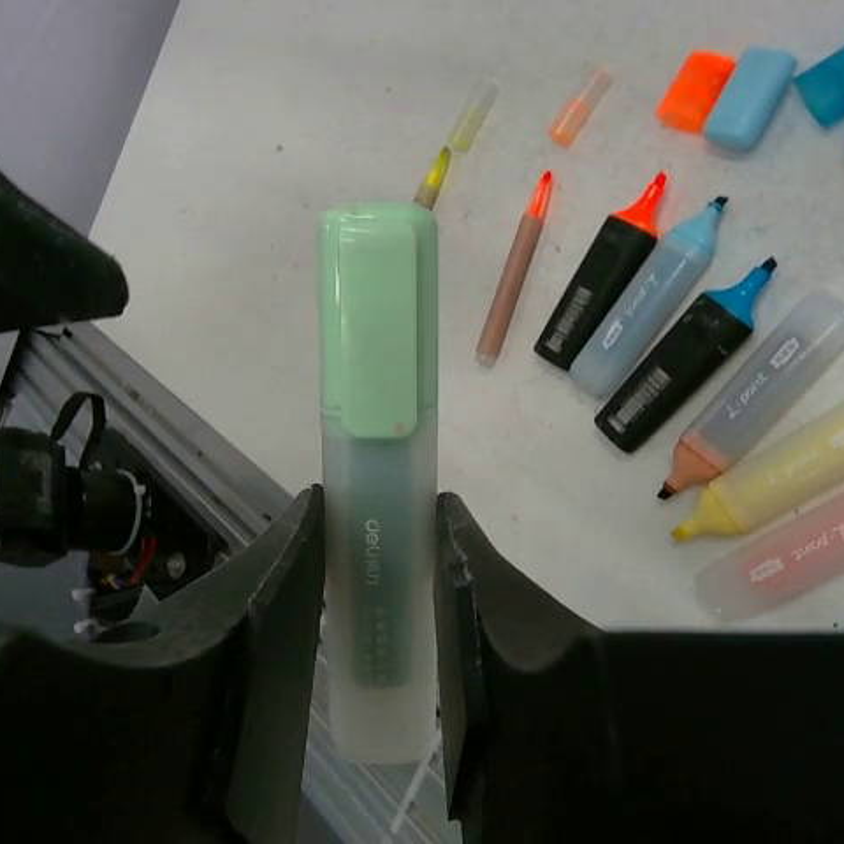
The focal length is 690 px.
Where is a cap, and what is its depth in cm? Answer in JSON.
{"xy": [702, 78], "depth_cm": 30.9}
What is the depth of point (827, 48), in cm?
29.0
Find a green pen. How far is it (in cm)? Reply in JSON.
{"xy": [378, 306], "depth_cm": 12.7}
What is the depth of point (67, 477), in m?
0.482
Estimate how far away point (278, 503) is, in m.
0.457
